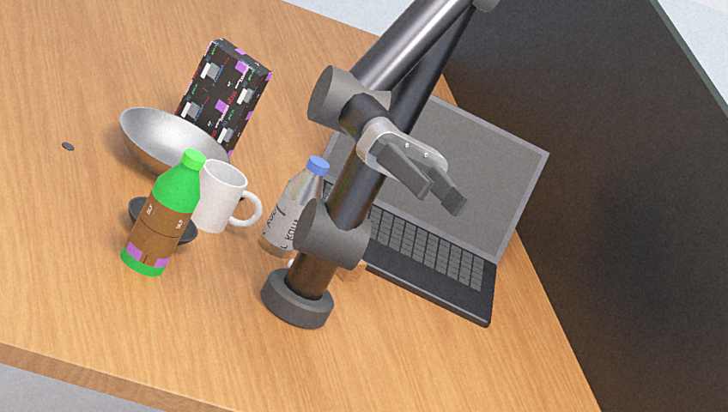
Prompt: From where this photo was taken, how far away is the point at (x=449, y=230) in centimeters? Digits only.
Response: 362

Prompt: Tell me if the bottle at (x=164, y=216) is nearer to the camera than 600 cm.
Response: Yes

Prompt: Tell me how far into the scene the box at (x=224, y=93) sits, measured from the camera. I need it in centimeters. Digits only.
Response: 347

